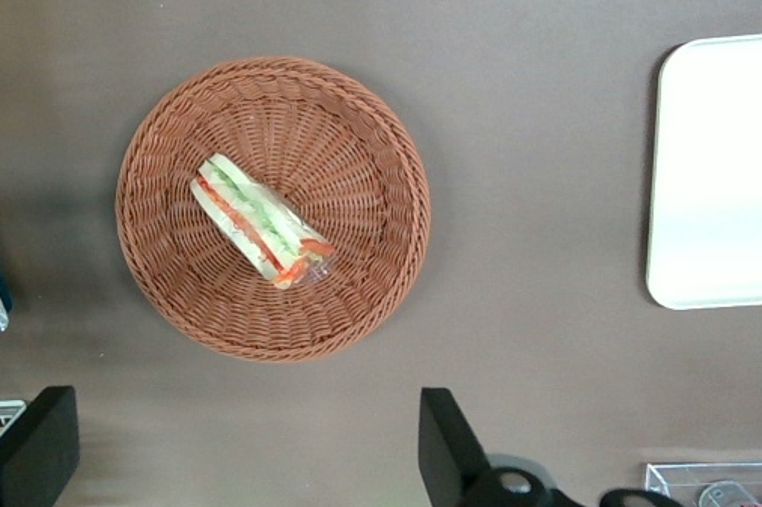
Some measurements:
Query: If I push the wrapped triangular sandwich from its right side, will it move toward the centre or away from the centre of the photo?
Result: Away from the centre.
Query: In which direction, right or left, would the wrapped triangular sandwich travel across the frame if it were taken away from the middle?
Result: Left.
